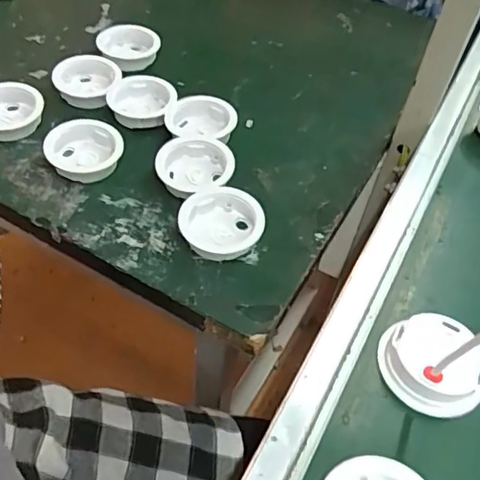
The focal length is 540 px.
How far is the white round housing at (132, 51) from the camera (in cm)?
64.8
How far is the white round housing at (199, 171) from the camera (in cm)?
52.1
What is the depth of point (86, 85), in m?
0.59
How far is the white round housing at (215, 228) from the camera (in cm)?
47.7
